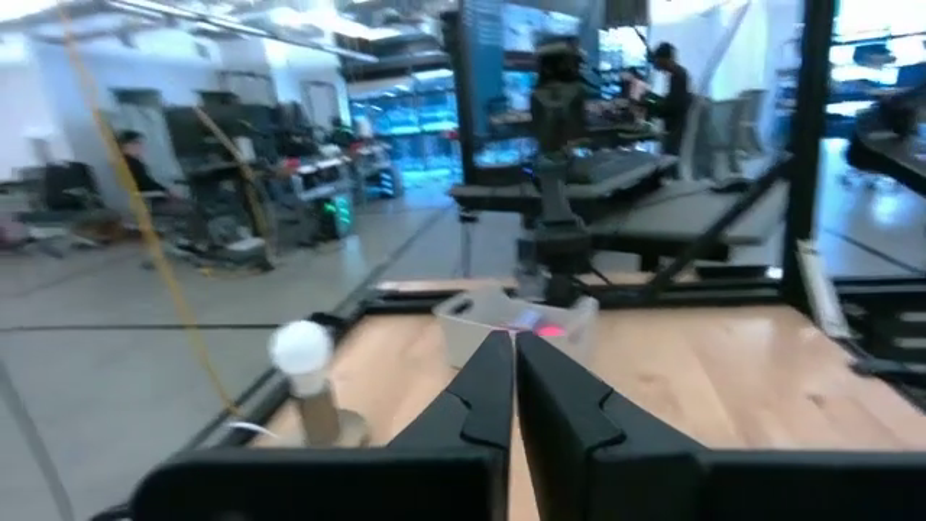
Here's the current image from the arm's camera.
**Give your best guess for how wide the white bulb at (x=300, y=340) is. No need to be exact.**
My estimate is 57 millimetres.

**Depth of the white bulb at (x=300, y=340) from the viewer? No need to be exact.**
It's 473 millimetres away.

